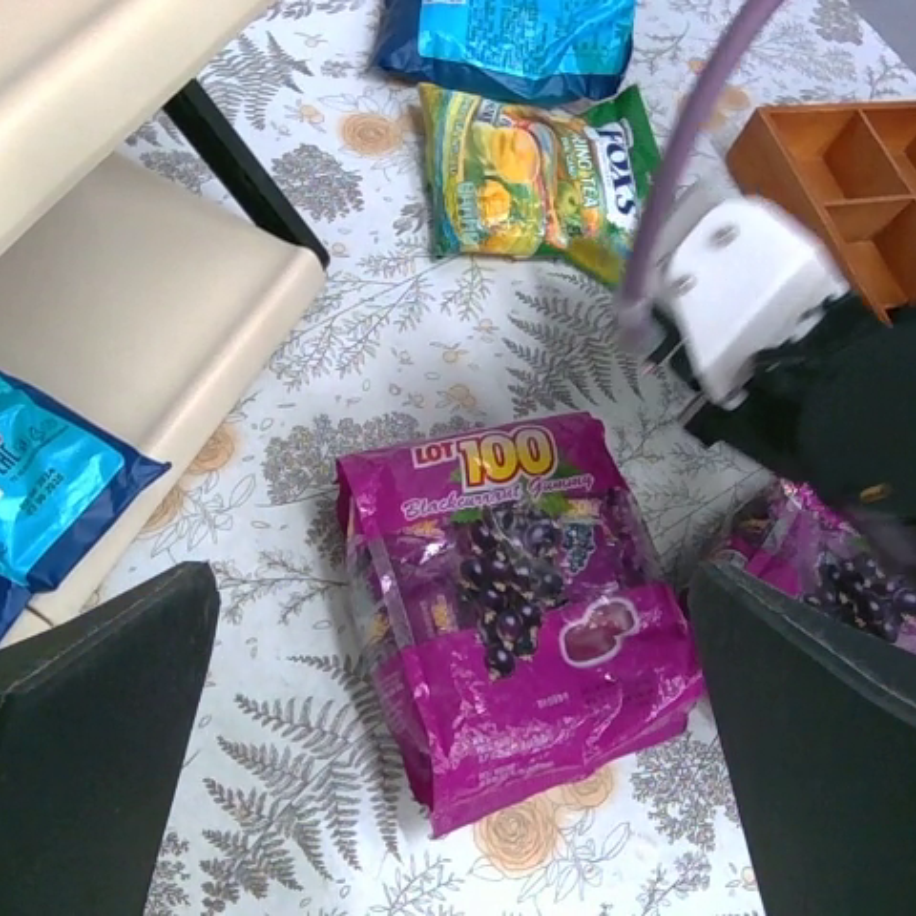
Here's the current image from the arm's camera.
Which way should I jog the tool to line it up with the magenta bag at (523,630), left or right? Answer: Right
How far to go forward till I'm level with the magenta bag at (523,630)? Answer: Roughly 90 millimeters
